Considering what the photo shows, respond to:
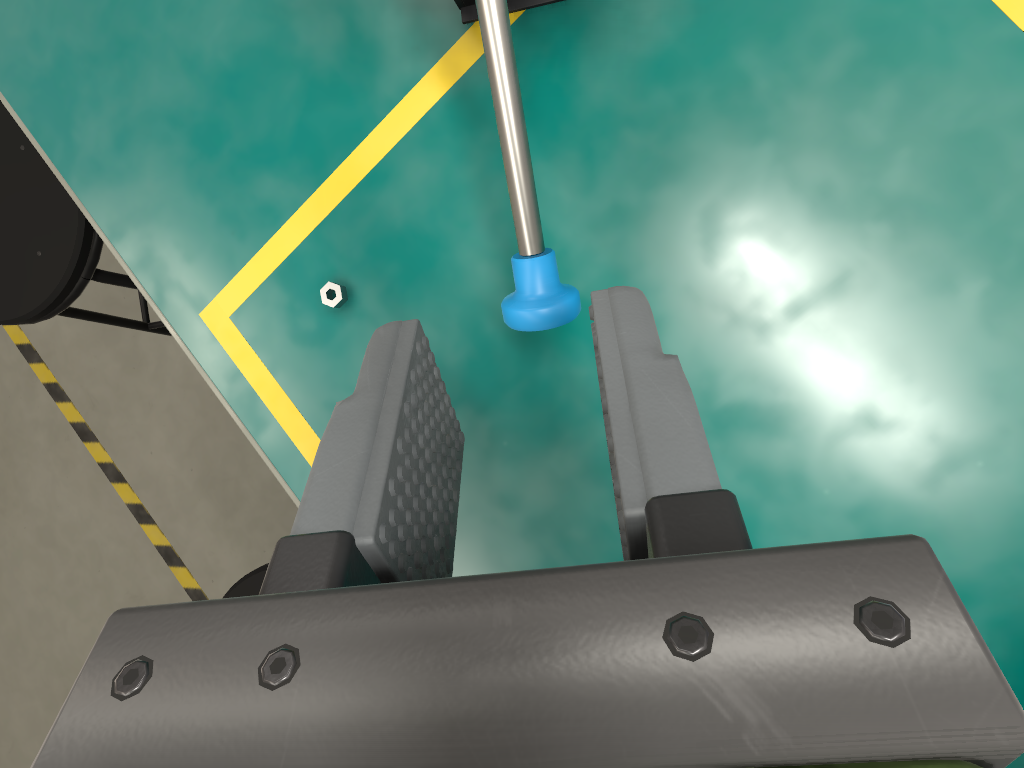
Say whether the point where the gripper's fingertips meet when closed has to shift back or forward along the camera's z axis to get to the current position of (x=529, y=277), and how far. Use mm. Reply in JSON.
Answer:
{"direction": "forward", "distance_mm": 49}

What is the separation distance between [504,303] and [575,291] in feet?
0.07

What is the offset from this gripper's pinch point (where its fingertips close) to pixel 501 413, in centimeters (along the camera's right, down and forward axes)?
(-0.6, 1.5, 12.2)

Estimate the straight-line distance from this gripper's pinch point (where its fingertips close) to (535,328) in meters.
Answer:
0.05

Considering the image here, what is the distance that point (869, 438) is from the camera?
21.9 cm

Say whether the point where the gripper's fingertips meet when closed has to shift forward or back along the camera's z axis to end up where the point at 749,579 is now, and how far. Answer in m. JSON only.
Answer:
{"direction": "back", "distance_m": 0.070}

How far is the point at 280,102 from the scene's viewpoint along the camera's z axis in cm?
27.0

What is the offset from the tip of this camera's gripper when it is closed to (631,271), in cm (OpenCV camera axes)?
(4.5, -4.2, 10.5)

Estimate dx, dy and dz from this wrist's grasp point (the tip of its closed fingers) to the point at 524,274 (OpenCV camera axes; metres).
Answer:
(0.002, -0.031, 0.049)

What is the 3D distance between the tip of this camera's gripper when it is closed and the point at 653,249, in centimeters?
12.6

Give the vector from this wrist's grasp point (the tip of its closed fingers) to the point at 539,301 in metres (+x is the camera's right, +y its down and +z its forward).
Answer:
(0.006, -0.022, 0.049)

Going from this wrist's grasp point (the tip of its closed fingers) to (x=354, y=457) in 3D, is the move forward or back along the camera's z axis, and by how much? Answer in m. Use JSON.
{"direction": "back", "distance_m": 0.037}

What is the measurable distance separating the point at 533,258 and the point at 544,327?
0.068 ft

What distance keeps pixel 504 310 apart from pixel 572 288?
23 millimetres

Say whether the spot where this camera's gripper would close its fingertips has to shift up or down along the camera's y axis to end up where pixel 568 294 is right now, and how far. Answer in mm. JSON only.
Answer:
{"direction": "up", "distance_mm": 25}

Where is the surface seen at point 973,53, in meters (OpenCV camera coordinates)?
(0.157, -0.112, 0.203)

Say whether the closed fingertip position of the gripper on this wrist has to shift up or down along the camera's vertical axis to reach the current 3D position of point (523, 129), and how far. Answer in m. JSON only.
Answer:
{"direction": "up", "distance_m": 0.068}

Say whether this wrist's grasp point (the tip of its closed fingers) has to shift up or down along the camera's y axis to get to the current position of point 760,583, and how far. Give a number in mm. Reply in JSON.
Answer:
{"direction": "down", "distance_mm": 23}

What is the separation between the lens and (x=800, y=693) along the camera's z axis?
5.3 centimetres

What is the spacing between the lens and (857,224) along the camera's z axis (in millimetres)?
215
